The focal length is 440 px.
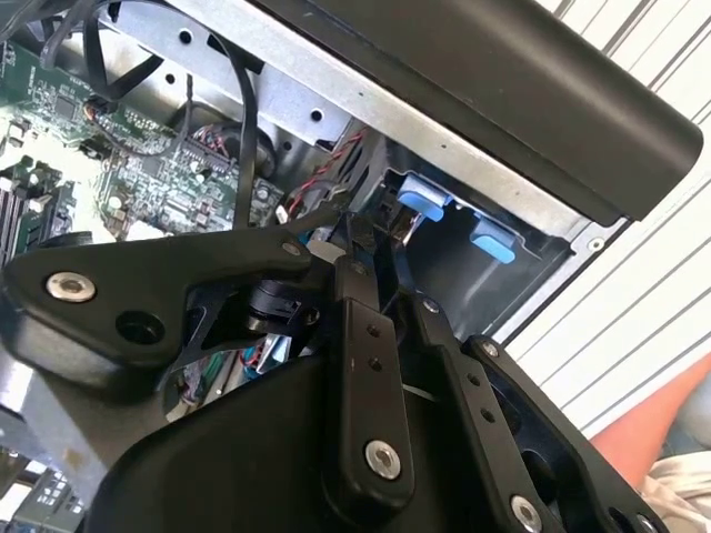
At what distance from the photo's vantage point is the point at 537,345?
383mm

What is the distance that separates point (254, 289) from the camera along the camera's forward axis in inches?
4.04

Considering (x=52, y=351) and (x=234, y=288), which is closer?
(x=52, y=351)

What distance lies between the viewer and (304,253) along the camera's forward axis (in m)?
0.112

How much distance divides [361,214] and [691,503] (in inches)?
29.31

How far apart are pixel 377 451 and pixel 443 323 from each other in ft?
0.188

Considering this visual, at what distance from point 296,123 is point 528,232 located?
10.8 centimetres

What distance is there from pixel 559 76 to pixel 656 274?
29.5cm

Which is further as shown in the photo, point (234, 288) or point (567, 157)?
point (567, 157)

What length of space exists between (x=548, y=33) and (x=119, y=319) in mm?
121

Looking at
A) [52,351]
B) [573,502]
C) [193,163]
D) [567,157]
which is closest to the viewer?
[52,351]

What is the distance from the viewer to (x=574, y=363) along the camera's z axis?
0.392 meters

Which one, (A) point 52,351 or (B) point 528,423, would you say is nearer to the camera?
(A) point 52,351

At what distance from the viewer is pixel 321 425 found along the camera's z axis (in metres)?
0.074

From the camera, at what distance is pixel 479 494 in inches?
2.66

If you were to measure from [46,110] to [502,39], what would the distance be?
284 millimetres

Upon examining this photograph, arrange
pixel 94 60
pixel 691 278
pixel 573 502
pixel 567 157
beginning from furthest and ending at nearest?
pixel 691 278 → pixel 94 60 → pixel 567 157 → pixel 573 502

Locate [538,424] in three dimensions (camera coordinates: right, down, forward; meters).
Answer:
(0.041, 0.035, 0.097)

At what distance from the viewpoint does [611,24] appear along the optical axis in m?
0.255

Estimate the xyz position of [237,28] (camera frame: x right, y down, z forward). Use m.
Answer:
(-0.030, -0.062, 0.113)

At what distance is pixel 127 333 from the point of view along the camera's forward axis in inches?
2.67

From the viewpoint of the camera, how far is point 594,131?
4.84 inches

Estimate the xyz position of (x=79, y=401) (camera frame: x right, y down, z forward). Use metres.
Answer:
(-0.039, 0.019, 0.062)
